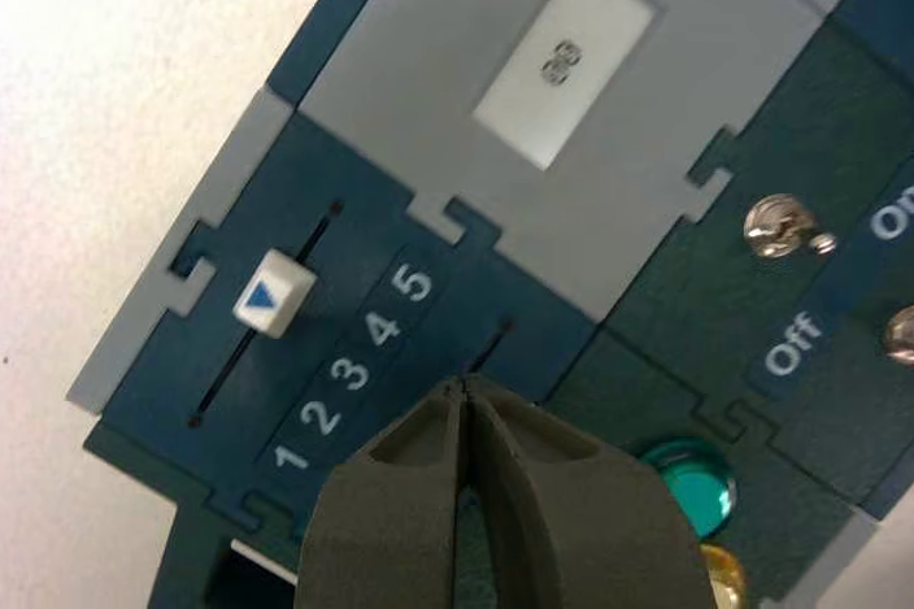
the small white blocky bottom slider at <281, 283>, width
I need it in mm. A rough figure will do. Use a full sentence.
=> A gripper closing on the small white blocky bottom slider at <281, 283> needs an opening of about 14 mm.
how long is the small white blocky bottom slider at <281, 283>
I need it in mm. A rough figure will do. Use a full sentence.
=> Judging from the image, the small white blocky bottom slider at <281, 283> is about 19 mm long.
What's the depth of the small white blocky bottom slider at <281, 283> in this frame in mm? A rough figure will do. Use a full sentence.
=> The estimated depth of the small white blocky bottom slider at <281, 283> from the camera is 134 mm.
